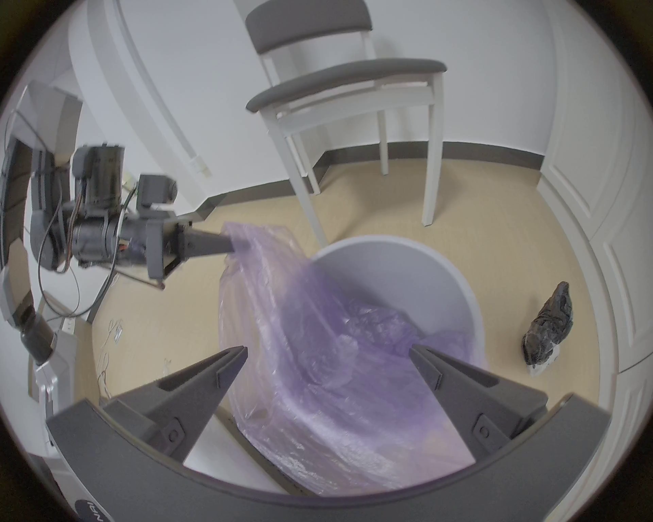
<question>Is the separation between the point at x=421, y=169 and the camera under 400 millimeters? True or false?</question>
<answer>False</answer>
<question>Can you tell how far the point at x=431, y=232 is from the camera in mm? No need to be exact. Number only.</question>
<answer>489</answer>
<question>What distance separates the point at x=208, y=260 from the camera in mm? No need to be exact. Number only.</question>
<answer>737</answer>
<question>Guess how far the point at x=460, y=349 is from the lens. I need it in mm. No need to be exact. Number only.</question>
<answer>138</answer>
<question>Work out how far the point at x=395, y=194 is from the camera's viewpoint. I need it in mm. No need to be exact. Number only.</question>
<answer>636</answer>
<question>depth of the point at x=427, y=184
I need it in mm. No need to be exact. Number only.</question>
<answer>416</answer>
<question>What is the distance between the camera and the point at x=354, y=216 in mm? No need to be exact. Number only.</question>
<answer>622</answer>
<question>Measure the straight-line distance from the point at x=460, y=349 to the point at x=431, y=232. I need it in mm. No need to be exact. Number only.</question>
<answer>436</answer>
